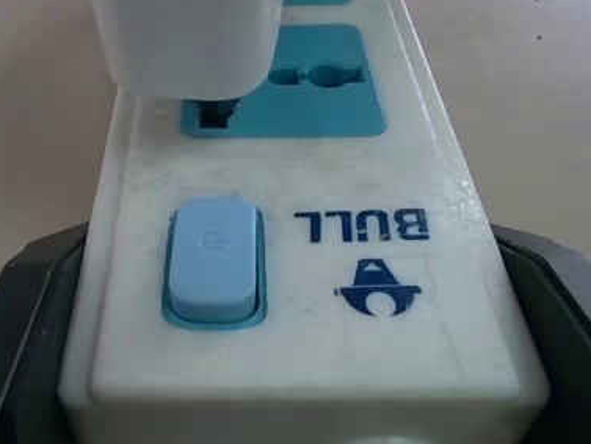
distance camera the switch at (215, 264)
Use a full sentence.
The scene depth at the switch at (215, 264) is 3.2 inches.
How far from the camera would you say pixel (151, 427) is? Use a full sentence.
Measured from the camera, pixel (151, 427) is 3.0 inches away.
What is the distance between the camera and pixel (254, 167)? Use a full sentence.
The scene depth at pixel (254, 167) is 3.8 inches.
Let me know the depth of the socket at (289, 85). Use a full sentence.
Measured from the camera, the socket at (289, 85) is 4.3 inches away.
Between the strip at (295, 291) and the switch at (215, 264), how far is it? Use a full sentence.
The actual distance between the switch at (215, 264) and the strip at (295, 291) is close to 0.4 inches.
